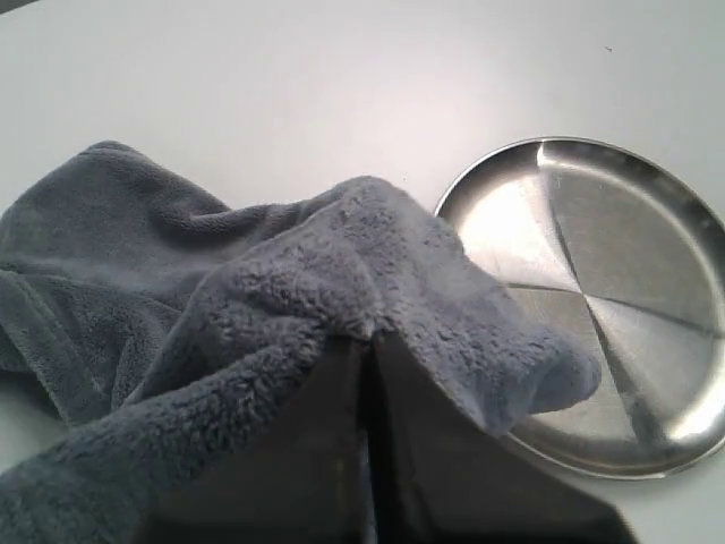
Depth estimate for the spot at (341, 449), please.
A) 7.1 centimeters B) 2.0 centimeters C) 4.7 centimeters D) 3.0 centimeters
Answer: A
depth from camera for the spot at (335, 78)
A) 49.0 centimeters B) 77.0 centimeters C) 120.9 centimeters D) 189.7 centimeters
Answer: A
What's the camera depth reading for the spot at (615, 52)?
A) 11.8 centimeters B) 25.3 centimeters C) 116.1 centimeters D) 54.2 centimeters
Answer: D
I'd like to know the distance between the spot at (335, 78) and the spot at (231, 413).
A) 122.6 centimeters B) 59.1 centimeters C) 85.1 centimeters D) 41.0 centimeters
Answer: D
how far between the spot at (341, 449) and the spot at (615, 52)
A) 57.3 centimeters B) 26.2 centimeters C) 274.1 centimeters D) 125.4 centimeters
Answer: A
